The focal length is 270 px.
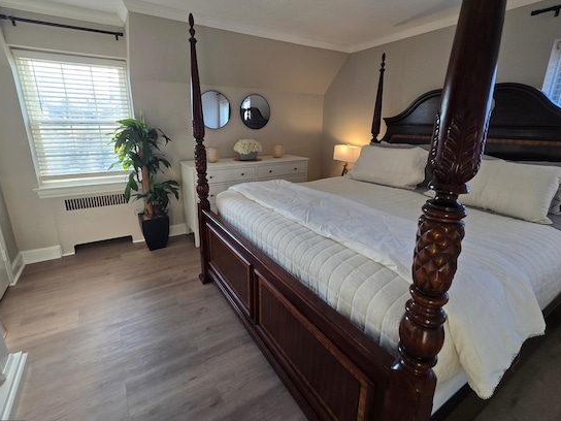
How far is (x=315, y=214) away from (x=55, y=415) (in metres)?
1.69

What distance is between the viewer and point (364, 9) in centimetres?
239

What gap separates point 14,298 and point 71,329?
29.8 inches

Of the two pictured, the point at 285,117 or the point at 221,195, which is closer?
the point at 221,195

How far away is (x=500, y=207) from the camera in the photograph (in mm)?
1889

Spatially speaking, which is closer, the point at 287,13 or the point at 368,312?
the point at 368,312

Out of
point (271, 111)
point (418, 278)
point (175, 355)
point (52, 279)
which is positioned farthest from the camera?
point (271, 111)

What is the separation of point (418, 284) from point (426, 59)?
305 cm

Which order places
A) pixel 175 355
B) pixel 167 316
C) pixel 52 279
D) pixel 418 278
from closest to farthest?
pixel 418 278 → pixel 175 355 → pixel 167 316 → pixel 52 279

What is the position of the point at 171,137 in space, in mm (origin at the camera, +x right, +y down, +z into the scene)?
(-1307, -878, 3162)

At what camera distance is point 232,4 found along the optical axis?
2.29 metres

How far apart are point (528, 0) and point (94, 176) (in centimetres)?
438

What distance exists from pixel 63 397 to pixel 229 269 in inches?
43.6

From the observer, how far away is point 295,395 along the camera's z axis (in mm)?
1430

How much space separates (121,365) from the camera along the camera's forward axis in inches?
64.9

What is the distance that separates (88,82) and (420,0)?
10.7 ft

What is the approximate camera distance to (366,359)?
0.95 metres

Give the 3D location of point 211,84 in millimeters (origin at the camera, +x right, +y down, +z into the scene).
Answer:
(-839, -1545, 3194)

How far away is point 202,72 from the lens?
3.03 m

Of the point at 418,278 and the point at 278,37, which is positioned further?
the point at 278,37

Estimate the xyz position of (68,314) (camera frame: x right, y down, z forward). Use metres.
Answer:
(-1.60, 0.77, 2.04)

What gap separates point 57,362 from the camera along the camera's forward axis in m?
1.64

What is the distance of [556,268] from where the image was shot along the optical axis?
1.45m
